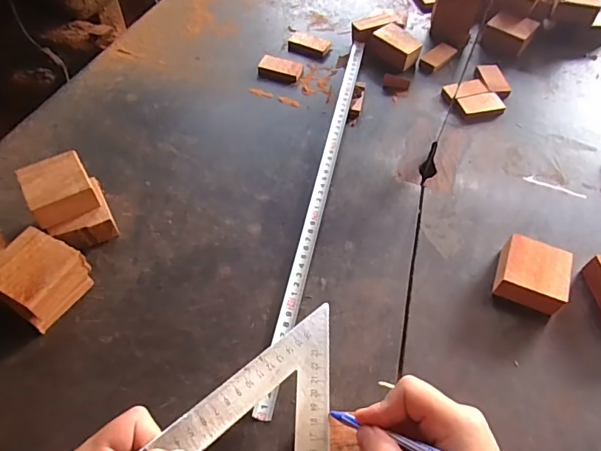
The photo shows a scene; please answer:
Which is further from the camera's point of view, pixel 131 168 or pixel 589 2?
pixel 589 2

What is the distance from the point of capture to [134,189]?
477 millimetres

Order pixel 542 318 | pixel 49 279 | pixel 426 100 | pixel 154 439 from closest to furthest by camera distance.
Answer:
pixel 154 439, pixel 49 279, pixel 542 318, pixel 426 100

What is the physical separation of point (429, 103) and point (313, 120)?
0.152 metres

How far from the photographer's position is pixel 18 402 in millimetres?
350

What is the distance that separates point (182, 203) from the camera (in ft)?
1.539

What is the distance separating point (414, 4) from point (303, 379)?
0.624 metres

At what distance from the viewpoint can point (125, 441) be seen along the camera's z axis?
27.8cm

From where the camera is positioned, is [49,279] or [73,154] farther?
[73,154]

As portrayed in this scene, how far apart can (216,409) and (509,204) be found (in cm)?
36.5

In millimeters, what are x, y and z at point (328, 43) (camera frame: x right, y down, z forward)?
(39, -253, 630)

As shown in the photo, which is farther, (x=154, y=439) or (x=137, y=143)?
(x=137, y=143)

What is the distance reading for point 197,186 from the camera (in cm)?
48.3

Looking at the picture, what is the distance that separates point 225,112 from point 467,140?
0.294 m

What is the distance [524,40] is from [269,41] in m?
0.356

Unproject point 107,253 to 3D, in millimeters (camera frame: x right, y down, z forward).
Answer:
(-184, 27, 431)

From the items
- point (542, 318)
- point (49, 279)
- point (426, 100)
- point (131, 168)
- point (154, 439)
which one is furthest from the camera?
point (426, 100)

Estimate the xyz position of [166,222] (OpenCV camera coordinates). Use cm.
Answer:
(-13.4, -0.3, 45.4)

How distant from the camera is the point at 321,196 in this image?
1.553 ft

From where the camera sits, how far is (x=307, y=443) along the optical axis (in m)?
0.313

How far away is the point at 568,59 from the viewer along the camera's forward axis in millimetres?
646

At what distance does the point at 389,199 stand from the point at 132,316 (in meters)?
0.278

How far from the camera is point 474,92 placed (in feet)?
1.906
